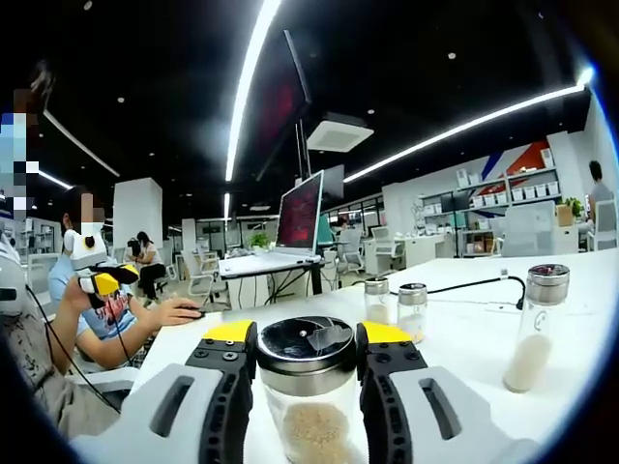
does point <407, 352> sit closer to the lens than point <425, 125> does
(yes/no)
yes
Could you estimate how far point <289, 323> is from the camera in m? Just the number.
0.11
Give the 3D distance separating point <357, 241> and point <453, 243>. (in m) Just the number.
2.22
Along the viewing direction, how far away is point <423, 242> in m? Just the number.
2.93
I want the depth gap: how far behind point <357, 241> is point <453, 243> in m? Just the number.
0.52
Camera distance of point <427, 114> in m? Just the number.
2.56
